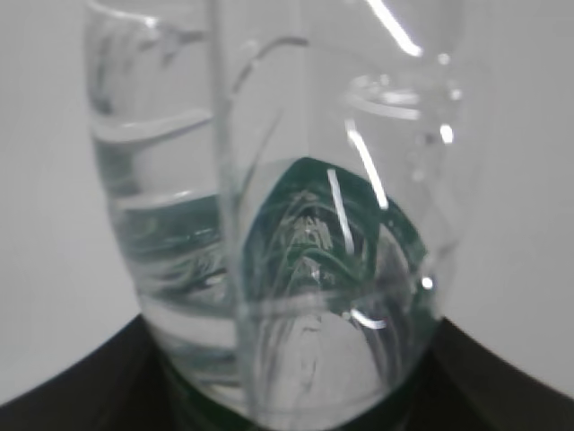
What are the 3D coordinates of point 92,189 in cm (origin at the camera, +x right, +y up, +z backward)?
(-14.5, 0.8, -32.8)

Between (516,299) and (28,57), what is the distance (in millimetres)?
338

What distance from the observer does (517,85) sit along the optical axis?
27.1 cm

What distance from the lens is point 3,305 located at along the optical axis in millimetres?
268

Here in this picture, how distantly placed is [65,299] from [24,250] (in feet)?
0.173

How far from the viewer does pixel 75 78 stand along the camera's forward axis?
32.7 centimetres

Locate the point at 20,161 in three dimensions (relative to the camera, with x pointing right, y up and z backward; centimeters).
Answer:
(-16.7, 2.4, -27.6)

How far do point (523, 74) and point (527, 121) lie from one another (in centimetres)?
2.9

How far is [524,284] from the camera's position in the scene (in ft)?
0.884

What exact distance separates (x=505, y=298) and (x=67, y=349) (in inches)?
11.50

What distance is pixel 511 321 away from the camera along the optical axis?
10.60 inches

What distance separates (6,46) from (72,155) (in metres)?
0.089

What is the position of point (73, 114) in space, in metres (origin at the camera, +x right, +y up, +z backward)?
(-0.159, 0.063, -0.328)

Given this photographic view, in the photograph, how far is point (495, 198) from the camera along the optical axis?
0.893ft

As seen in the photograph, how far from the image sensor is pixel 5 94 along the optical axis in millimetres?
263

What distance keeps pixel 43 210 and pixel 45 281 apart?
5.0 cm

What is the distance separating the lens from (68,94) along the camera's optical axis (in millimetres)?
322

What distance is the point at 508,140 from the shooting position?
0.271m
